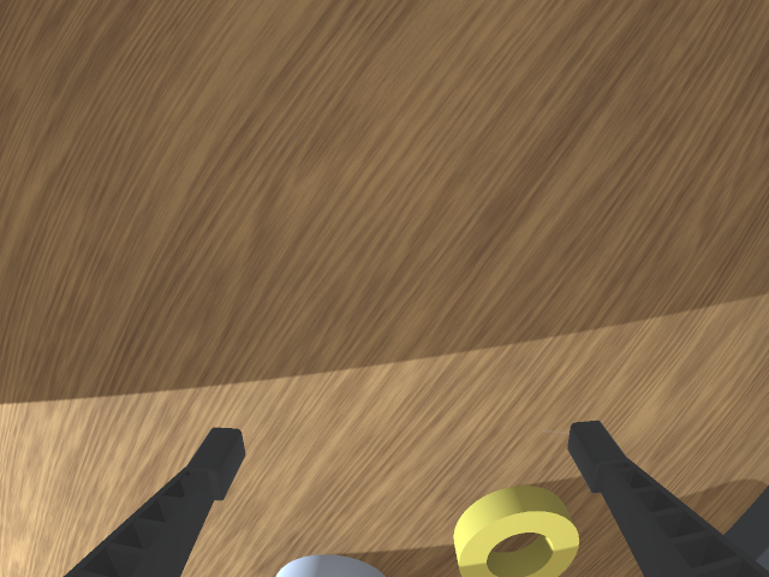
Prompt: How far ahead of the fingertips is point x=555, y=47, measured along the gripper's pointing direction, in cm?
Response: About 7.8 centimeters

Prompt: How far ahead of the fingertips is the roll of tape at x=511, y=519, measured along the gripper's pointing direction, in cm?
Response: About 6.2 centimeters

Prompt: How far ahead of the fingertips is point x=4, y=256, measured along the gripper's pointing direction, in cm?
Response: About 7.1 centimeters

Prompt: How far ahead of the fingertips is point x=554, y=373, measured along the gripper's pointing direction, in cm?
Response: About 8.1 centimeters

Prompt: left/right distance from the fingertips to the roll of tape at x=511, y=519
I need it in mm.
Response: 45 millimeters to the right

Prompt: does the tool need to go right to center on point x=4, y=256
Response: No

